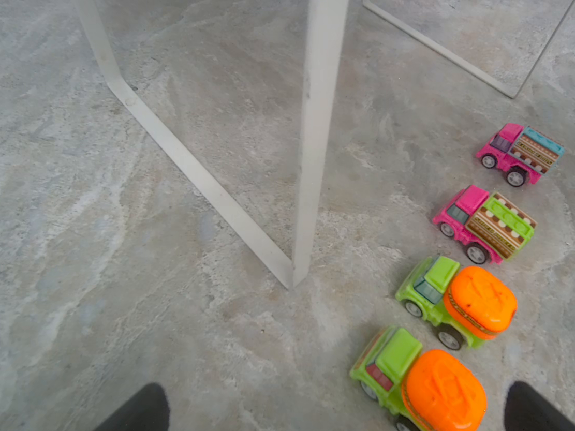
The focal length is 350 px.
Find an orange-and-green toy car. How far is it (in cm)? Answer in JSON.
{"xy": [429, 390], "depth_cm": 13.4}
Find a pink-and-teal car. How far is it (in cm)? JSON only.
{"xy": [518, 151], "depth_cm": 25.1}
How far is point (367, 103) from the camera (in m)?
0.30
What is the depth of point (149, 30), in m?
0.31
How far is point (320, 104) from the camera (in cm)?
9.9
